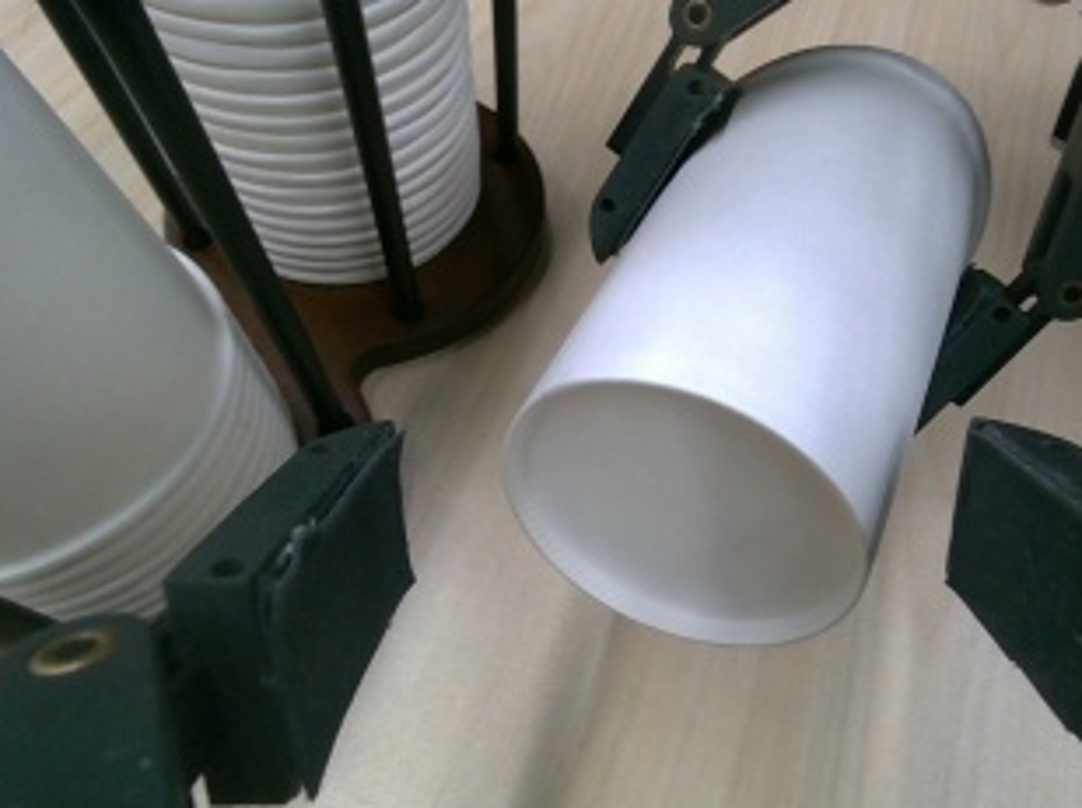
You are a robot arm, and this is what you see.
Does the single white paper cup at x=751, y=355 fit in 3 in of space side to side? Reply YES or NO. YES
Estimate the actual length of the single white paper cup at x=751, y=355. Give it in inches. Around 4.4 in
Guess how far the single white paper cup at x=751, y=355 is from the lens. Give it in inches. Around 3.7 in
